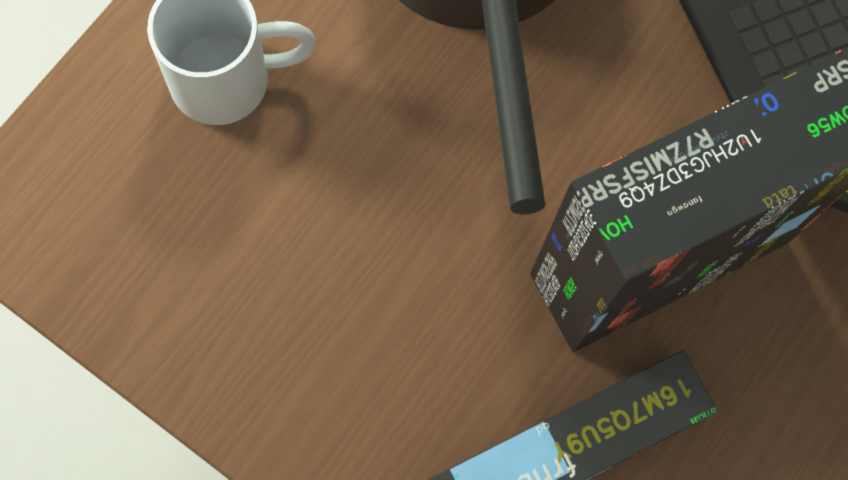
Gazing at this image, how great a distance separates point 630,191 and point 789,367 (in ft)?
0.87

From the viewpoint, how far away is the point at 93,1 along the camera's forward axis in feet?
5.82

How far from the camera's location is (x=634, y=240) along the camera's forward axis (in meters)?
0.74

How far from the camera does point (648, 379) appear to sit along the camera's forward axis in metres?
0.90

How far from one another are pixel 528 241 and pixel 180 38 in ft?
0.92

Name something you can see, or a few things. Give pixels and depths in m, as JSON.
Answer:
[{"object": "box", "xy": [696, 203], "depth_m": 0.744}]

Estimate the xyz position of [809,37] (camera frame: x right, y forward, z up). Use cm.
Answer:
(27.7, 99.0, 14.5)

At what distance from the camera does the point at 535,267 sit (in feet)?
3.04

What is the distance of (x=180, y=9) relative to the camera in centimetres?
93.0

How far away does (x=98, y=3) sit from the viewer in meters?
1.77

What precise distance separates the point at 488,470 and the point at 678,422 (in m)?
0.13

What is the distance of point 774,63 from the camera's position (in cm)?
98.4

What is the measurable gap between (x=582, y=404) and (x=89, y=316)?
33.6 cm

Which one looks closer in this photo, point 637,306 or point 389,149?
point 637,306

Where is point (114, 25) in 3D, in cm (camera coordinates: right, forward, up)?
(-22.2, 99.0, 15.4)

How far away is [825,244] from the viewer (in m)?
0.96

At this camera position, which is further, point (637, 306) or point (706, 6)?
point (706, 6)

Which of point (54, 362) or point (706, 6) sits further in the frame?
point (54, 362)
